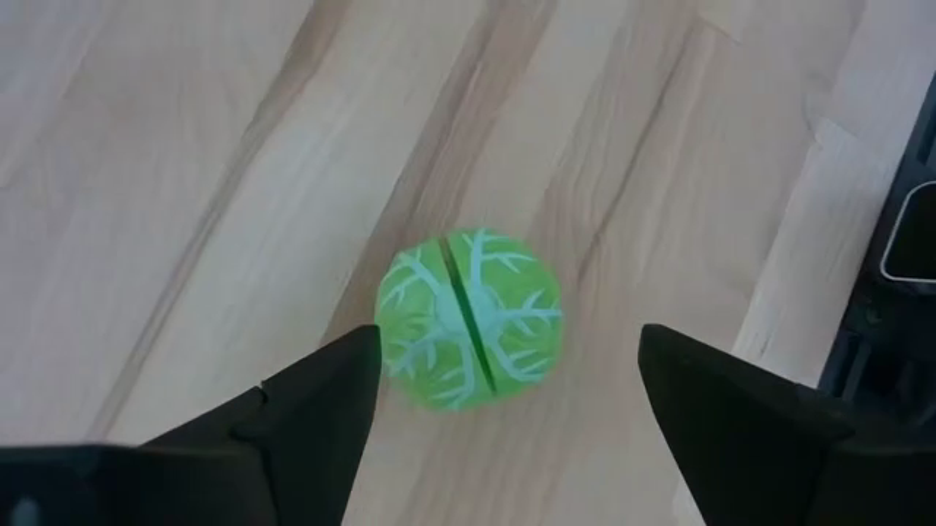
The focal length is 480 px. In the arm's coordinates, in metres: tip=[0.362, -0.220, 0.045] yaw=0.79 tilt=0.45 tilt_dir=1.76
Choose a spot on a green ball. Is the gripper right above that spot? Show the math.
Green ball: pixel (468, 339)
Going straight down, the gripper lands at: (504, 345)
Offset right in the image ≈ -0.008 m
Offset up in the image ≈ 0.001 m
Image right, in the arm's axes = (cos(yaw), sin(yaw)) = (cos(0.79), sin(0.79)) = (0.704, 0.710)
Image up, in the arm's axes = (-sin(yaw), cos(yaw)) = (-0.710, 0.704)
Move = offset right · image right + offset up · image up = -0.008 · (0.704, 0.710) + 0.001 · (-0.710, 0.704) = (-0.006, -0.005) m
Goal = tip + move = (0.362, -0.220) + (-0.006, -0.005) = (0.356, -0.225) m
Distance to move = √((-0.006)² + (-0.005)²) = 0.008 m
Lined up (within 0.02 m)? 0.008 < 0.02, so yes
